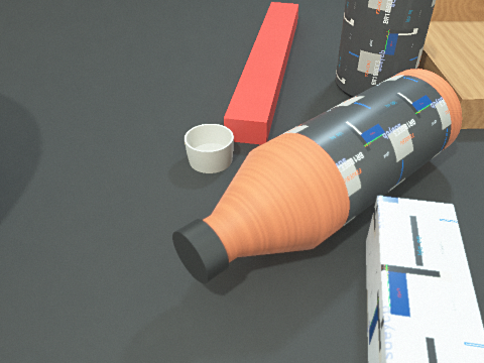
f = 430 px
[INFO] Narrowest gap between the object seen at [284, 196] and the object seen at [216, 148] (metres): 0.04
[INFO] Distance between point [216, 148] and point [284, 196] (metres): 0.13
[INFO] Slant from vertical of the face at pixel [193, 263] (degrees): 0
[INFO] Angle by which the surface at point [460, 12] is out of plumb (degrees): 0
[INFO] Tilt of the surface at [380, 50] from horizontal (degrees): 90
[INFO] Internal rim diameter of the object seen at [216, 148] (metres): 0.03
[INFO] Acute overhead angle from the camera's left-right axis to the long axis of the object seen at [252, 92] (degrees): 79
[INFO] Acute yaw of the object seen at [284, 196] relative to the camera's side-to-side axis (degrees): 40
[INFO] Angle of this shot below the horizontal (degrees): 41
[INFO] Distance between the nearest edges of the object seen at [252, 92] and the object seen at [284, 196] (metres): 0.05
